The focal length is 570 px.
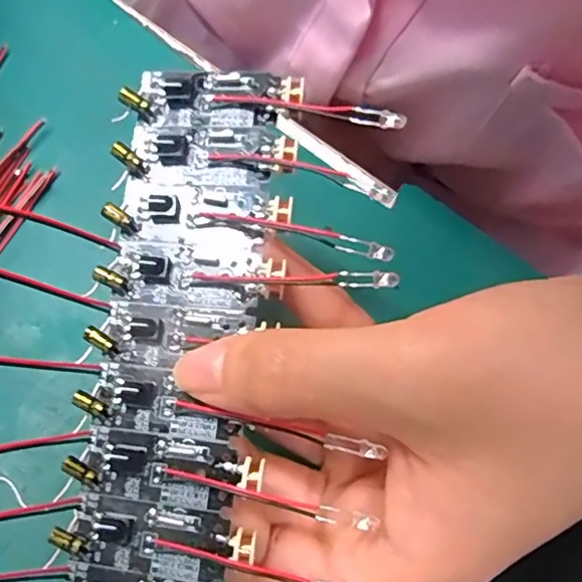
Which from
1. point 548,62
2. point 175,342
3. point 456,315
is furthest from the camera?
point 548,62

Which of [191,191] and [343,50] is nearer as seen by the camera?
[191,191]

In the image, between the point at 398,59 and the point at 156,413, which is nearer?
the point at 156,413

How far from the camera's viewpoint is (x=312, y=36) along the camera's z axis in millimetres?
234

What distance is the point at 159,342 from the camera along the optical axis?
0.441 ft

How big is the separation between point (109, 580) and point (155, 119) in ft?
0.38

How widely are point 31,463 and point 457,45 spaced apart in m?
0.18

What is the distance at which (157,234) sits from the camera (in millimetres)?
143

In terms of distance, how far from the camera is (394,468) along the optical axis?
11.8cm

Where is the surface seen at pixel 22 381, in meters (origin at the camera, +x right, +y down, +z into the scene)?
(-0.089, 0.030, 0.175)

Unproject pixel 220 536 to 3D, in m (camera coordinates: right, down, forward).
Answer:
(-0.016, 0.055, 0.121)

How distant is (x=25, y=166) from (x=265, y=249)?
123 mm

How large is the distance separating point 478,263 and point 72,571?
12.2 centimetres

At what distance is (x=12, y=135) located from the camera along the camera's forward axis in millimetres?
216

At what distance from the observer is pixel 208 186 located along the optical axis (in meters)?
0.15

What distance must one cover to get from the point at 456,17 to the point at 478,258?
3.45 inches

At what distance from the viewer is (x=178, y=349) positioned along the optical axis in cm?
13.4

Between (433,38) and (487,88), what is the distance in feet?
0.08

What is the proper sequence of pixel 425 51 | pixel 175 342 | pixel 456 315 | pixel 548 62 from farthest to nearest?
pixel 425 51 > pixel 548 62 > pixel 175 342 > pixel 456 315

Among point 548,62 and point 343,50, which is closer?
point 548,62

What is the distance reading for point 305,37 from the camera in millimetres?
237

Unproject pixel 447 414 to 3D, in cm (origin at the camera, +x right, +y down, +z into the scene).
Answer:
(2.8, 2.3, 10.6)

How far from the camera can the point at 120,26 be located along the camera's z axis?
0.812ft
